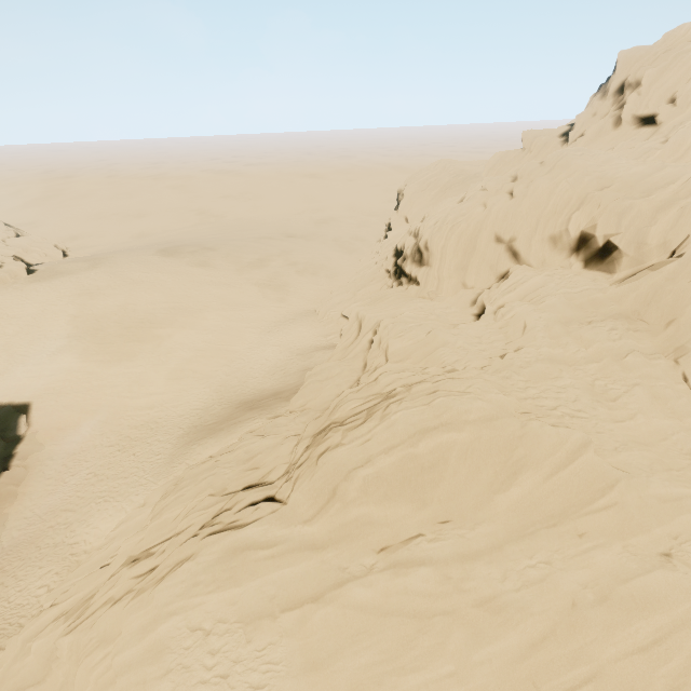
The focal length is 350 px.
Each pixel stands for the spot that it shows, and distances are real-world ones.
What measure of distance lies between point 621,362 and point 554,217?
9.84 m

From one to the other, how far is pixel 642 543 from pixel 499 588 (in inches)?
184

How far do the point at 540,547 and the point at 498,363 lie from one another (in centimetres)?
798

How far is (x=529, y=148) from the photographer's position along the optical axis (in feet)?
110

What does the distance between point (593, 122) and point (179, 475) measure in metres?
42.7

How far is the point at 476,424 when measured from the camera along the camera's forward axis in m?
11.7

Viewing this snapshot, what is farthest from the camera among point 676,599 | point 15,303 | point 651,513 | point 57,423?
point 15,303

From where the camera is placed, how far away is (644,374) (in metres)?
16.3

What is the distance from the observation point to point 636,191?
63.9 feet

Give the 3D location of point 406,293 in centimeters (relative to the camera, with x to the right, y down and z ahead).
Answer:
(541, -465, 3066)

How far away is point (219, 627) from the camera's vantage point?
10695 millimetres

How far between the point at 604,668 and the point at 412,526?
20.5ft

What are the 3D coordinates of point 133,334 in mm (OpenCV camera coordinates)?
(-21818, -1166, 35531)

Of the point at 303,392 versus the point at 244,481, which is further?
the point at 303,392

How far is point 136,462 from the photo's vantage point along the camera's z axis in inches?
1017

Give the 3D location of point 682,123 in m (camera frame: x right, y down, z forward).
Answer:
(21.62, -14.22, 22.14)

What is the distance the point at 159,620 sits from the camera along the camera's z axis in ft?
35.9

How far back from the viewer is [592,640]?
10.0 meters

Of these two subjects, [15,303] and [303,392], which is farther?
[15,303]

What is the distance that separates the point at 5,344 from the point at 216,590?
3564 cm

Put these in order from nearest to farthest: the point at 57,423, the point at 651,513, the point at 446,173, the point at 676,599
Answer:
the point at 676,599, the point at 651,513, the point at 57,423, the point at 446,173

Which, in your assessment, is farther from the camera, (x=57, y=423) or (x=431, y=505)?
(x=57, y=423)

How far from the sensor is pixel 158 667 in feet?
33.4
